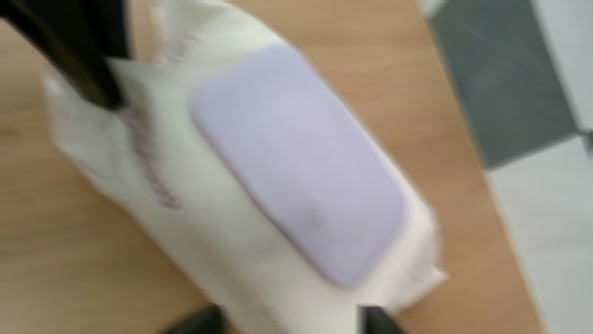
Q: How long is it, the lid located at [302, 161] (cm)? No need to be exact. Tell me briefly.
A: About 11 centimetres.
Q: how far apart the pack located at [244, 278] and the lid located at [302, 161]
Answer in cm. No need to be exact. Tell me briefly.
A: About 6 centimetres, straight-line.
